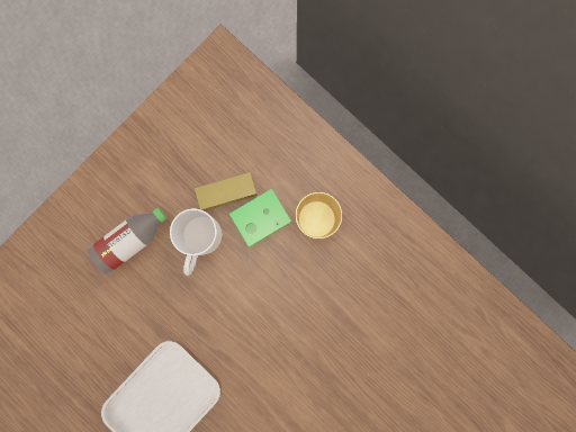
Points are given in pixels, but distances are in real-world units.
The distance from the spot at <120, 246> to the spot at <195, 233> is 154 millimetres.
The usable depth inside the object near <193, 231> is 106 millimetres.
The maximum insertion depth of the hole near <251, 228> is 16 millimetres.
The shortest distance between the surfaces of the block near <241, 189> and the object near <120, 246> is 72 millimetres.
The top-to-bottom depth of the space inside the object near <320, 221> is 91 millimetres.
